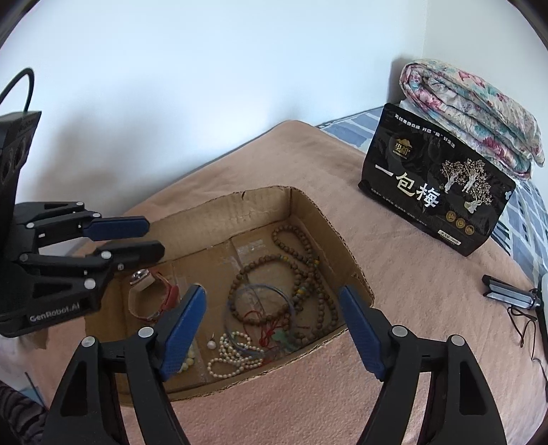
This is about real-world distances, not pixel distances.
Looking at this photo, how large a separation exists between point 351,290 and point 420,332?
0.588ft

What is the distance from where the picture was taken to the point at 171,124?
1.007 feet

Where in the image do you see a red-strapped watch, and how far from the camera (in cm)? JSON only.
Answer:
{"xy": [149, 281], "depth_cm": 20.9}

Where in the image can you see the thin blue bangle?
(258, 285)

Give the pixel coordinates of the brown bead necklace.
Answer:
(295,235)

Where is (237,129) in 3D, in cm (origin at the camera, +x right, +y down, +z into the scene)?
(-7.2, -18.7, 40.5)

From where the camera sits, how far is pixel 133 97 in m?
0.235

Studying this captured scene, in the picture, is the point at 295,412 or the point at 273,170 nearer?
the point at 295,412

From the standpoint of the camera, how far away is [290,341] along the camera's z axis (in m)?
0.186

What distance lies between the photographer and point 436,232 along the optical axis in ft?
0.881

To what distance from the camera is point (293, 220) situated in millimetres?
275

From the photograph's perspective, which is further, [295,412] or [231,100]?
[231,100]

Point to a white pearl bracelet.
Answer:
(235, 352)

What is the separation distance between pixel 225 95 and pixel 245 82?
0.157 feet

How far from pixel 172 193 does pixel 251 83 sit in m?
0.254

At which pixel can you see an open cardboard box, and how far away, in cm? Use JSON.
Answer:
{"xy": [224, 217], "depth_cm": 24.8}

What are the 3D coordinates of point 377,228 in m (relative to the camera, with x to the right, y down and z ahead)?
(0.149, 0.008, 0.289)

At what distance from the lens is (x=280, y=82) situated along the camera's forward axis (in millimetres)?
401

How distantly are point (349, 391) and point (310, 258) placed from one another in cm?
15.3

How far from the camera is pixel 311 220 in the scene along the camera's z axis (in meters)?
0.238

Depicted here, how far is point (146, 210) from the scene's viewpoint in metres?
0.304

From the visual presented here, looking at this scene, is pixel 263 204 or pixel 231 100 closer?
pixel 263 204

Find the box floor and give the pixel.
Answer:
(207,313)
